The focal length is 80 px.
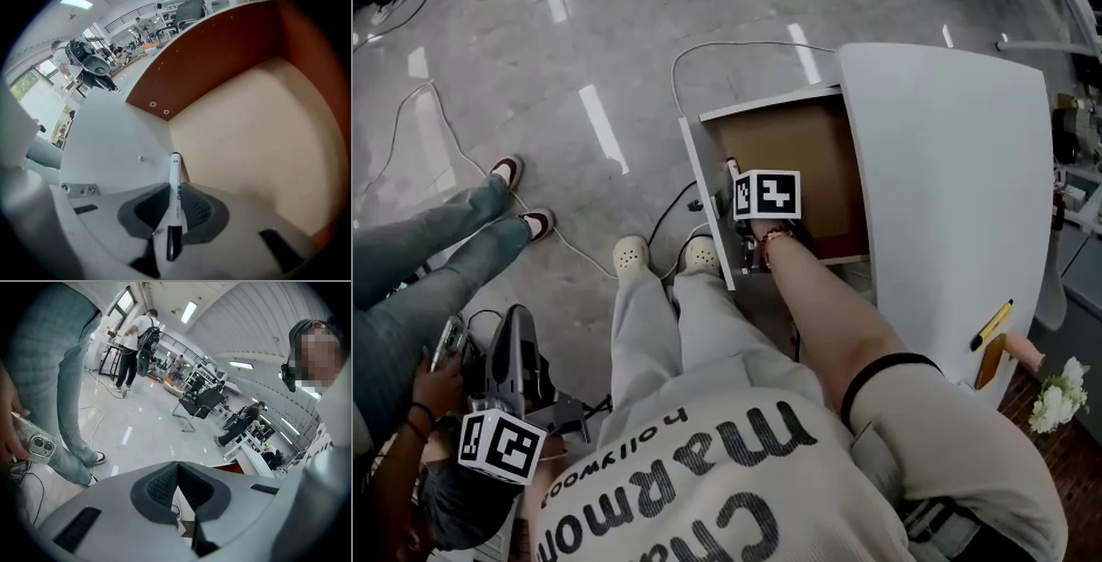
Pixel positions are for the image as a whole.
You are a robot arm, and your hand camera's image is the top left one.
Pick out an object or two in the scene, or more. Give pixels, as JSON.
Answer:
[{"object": "marker", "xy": [174, 169]}]

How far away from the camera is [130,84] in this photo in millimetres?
1376

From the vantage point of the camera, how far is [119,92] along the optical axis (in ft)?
4.596
